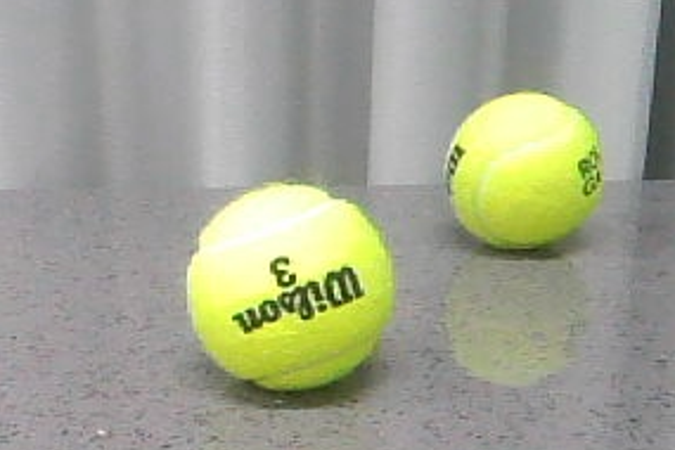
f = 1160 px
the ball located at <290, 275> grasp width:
69 millimetres
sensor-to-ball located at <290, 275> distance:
374 millimetres
